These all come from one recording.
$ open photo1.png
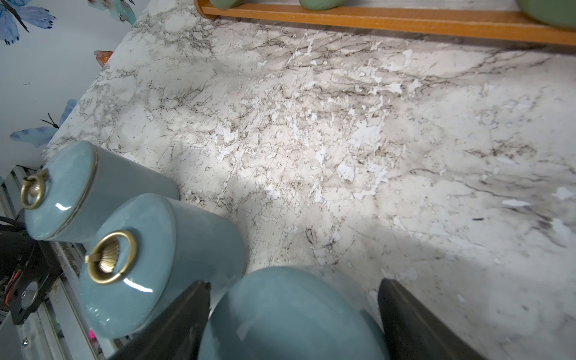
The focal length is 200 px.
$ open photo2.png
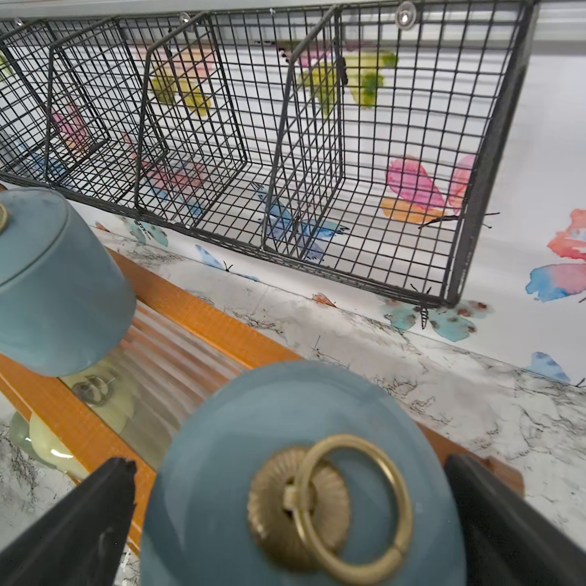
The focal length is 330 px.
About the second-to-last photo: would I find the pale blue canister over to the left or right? left
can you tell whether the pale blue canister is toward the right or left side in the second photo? left
